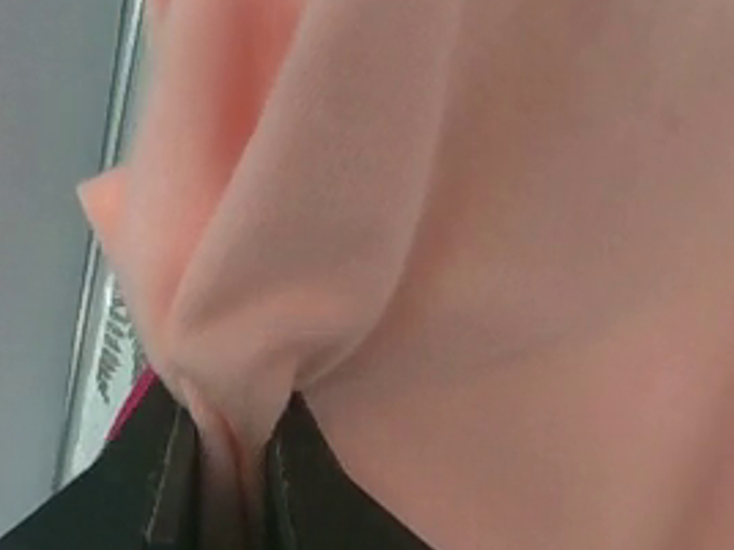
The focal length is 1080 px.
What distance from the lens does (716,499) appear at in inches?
7.75

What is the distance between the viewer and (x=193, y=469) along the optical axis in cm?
11.4

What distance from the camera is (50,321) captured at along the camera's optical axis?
0.327 meters

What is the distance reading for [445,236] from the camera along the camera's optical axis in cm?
16.0

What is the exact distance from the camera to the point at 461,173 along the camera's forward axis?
0.522ft

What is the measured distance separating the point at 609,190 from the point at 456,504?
2.17 inches

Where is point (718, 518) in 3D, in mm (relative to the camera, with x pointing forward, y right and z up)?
(197, 61, -43)

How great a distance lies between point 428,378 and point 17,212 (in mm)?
182

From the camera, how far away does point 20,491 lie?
33.9cm

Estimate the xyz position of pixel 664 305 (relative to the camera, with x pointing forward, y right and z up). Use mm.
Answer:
(186, 49, -5)

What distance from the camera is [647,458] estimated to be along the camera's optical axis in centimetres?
19.0

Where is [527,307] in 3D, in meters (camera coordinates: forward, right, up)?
(0.171, 0.024, -0.005)

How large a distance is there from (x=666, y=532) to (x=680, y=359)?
0.030m

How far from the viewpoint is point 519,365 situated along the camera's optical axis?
0.175 meters

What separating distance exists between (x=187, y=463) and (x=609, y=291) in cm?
8.9

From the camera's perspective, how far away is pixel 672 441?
192 millimetres

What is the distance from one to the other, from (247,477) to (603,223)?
0.079 m
